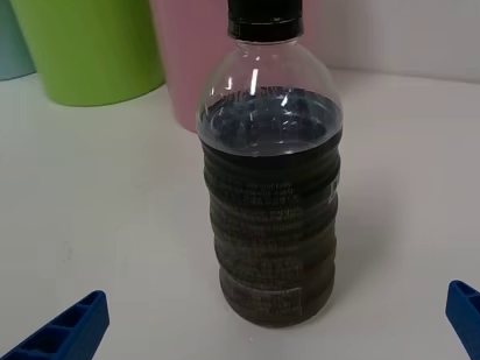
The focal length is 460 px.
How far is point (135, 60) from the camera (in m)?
0.495
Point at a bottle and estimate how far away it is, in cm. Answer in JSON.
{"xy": [272, 167], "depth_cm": 19.8}
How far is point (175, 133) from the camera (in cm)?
44.4
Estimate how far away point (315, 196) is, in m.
0.215
